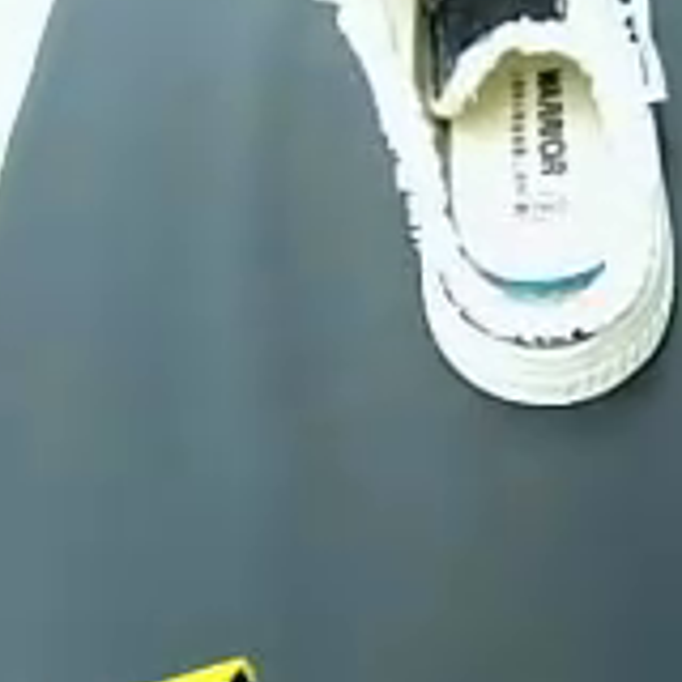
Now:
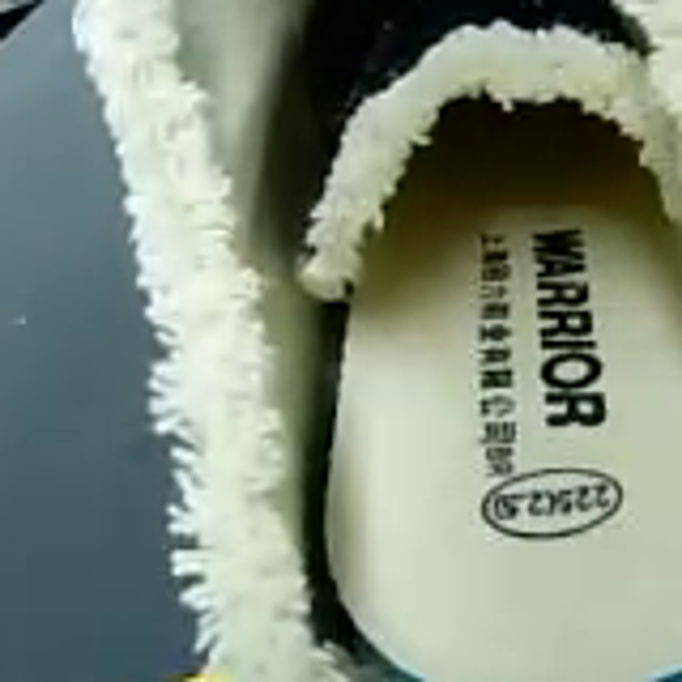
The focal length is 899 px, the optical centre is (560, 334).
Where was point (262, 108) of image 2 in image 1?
[427, 22]
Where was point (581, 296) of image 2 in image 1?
[569, 102]
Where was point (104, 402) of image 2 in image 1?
[316, 143]
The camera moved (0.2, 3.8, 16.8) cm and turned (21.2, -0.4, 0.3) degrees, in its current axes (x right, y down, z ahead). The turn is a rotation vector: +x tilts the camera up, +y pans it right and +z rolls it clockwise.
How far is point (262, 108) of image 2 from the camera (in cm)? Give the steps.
Match in image 1: (427, 22)
Lens distortion: too large to triangulate
Depth ~ 11.9 cm
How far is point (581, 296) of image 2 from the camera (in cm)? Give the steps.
Match in image 1: (569, 102)
Lens distortion: small
With the camera's turn undone = (569, 102) rotated by (-21.2, 0.4, -0.3) degrees = (575, 440)
Parallax in y = 440 - 296 = 144 px
Pixels from centre = 440 - 334 = 106 px
Depth = (focal length * move down - pixels from centre * move ahead) / parallax = (899 * 3.8 - 106 * 16.8) / 144 = (3416.2 - 1780.8) / 144 = 1635.4 / 144 = 11.4 cm
